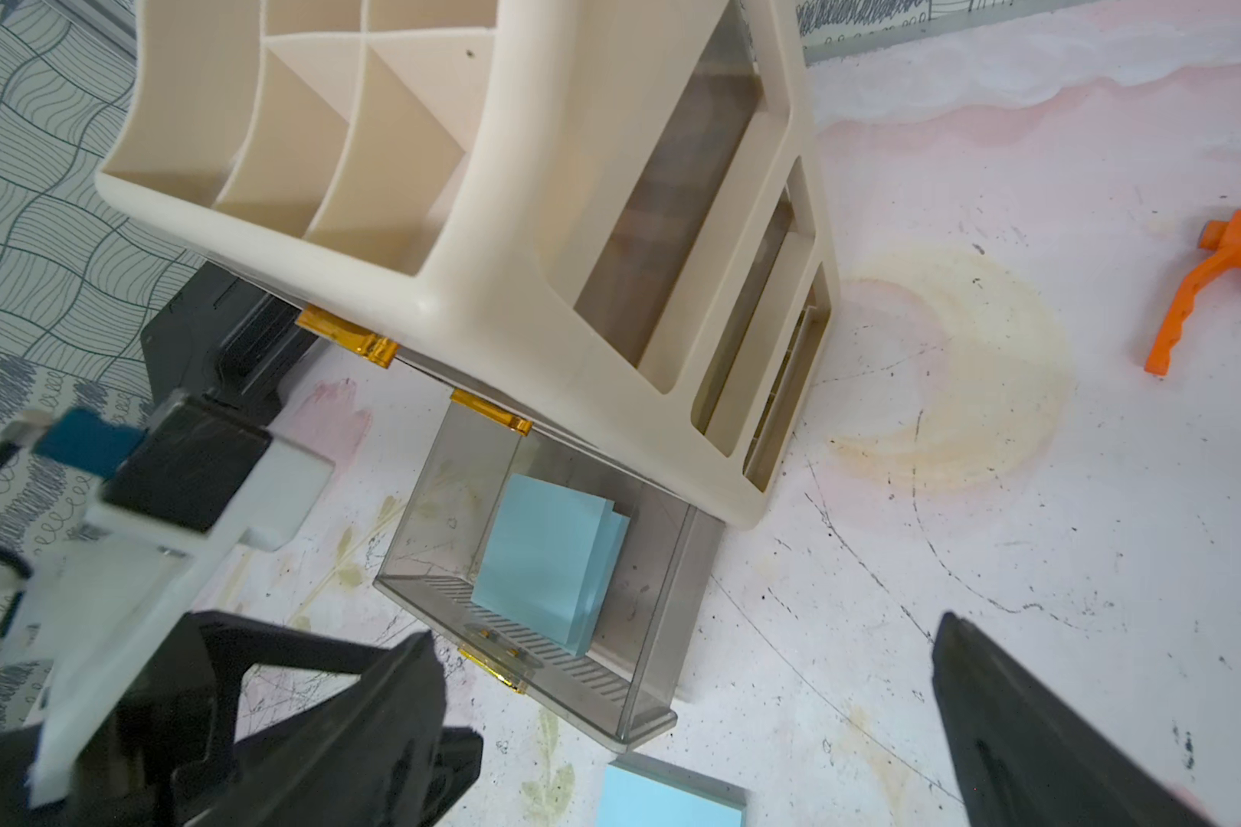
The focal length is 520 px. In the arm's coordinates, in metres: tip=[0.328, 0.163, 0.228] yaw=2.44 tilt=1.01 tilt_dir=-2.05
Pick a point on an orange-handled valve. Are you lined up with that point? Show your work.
Orange-handled valve: at (1239, 237)
Where the gripper would land if lowered straight down: (818, 666)
Gap right in the image ≈ 0.231 m
Gap up in the image ≈ 0.176 m
Image right, in the arm's axes = (cos(yaw), sin(yaw)) = (cos(2.44), sin(2.44)) = (-0.764, 0.645)
Image up, in the arm's axes = (-sin(yaw), cos(yaw)) = (-0.645, -0.764)
Move = gap right * image right + gap up * image up = 0.231 * (-0.764, 0.645) + 0.176 * (-0.645, -0.764) = (-0.290, 0.015) m
Goal = tip + move = (0.328, 0.163) + (-0.290, 0.015) = (0.038, 0.178) m
Length of the move = sqrt((-0.290)^2 + 0.015^2) = 0.290 m
Lined up (within 0.02 m)? 0.290 >= 0.02, so no
